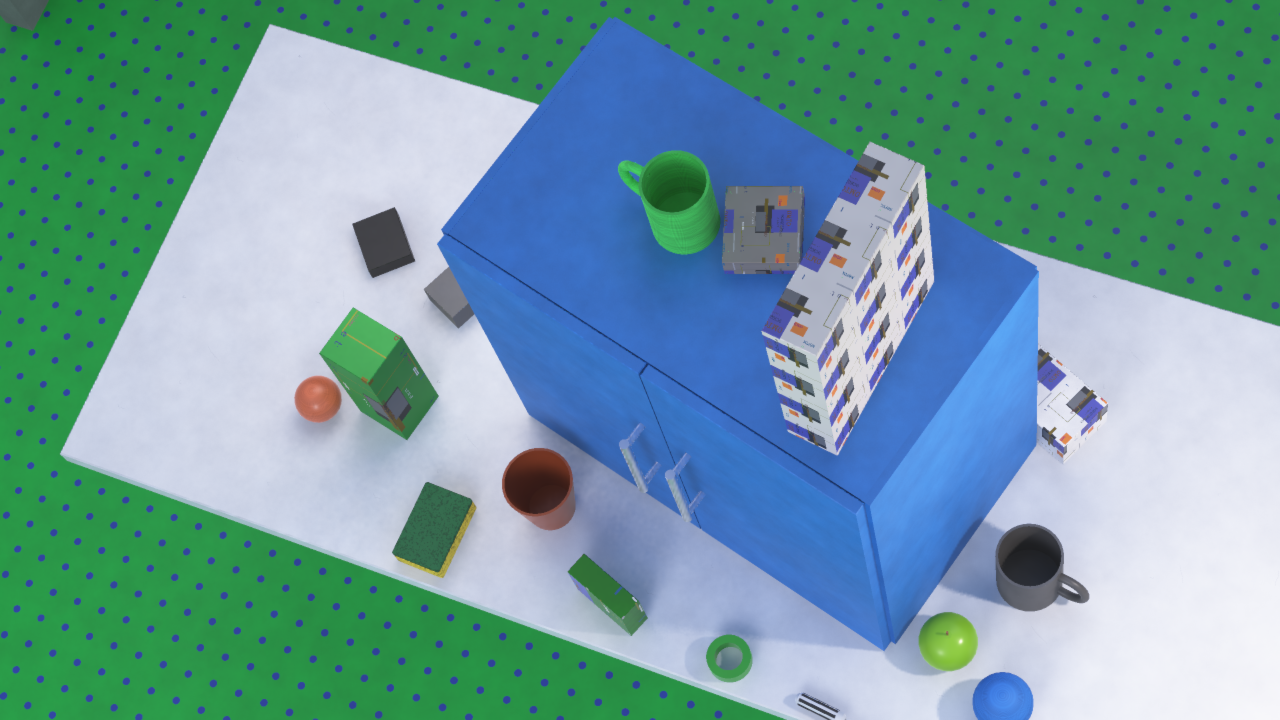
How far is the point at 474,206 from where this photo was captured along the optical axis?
2.509 m

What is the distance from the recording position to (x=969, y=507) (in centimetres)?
273.3

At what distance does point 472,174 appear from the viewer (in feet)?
10.157

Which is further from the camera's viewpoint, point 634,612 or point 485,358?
point 485,358

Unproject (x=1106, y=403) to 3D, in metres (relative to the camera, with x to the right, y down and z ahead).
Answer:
(0.526, 0.049, 2.804)

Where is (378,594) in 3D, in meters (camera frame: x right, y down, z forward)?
(-0.377, 0.338, 3.580)

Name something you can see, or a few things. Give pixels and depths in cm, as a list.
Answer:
- box (851,298): 214.1 cm
- mug (1033,569): 280.6 cm

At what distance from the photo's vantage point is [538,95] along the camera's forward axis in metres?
3.840

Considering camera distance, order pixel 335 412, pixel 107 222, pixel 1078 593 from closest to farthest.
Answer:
pixel 1078 593 < pixel 335 412 < pixel 107 222

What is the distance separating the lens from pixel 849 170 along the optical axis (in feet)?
8.083

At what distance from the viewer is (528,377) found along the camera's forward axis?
9.107 ft

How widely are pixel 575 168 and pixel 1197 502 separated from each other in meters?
0.838

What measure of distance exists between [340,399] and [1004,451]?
80.1cm

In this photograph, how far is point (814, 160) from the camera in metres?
2.473

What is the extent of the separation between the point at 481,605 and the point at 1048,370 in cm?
70.7

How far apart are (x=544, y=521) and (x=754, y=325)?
53.6cm

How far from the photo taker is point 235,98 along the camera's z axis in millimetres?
3185

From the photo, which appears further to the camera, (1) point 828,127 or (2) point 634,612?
(1) point 828,127
